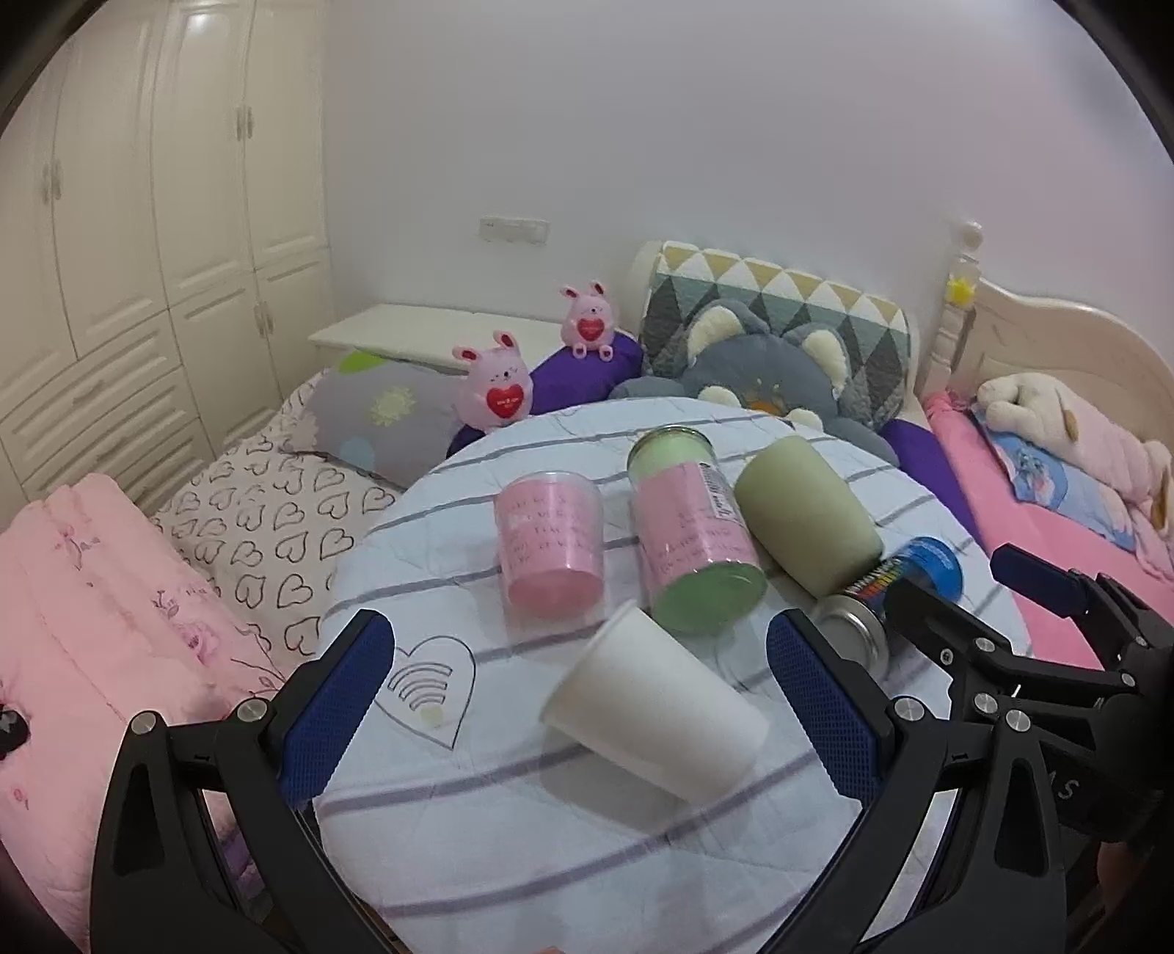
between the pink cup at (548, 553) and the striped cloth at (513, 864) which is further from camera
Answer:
It's the pink cup.
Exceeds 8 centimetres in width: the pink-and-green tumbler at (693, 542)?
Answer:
No
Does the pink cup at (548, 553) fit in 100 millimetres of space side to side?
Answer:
Yes
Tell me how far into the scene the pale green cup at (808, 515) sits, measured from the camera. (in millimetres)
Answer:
263 millimetres, roughly.
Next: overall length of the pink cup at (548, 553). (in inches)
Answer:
Roughly 3.7 inches.
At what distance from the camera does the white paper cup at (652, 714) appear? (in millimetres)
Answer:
Estimated at 159 millimetres.
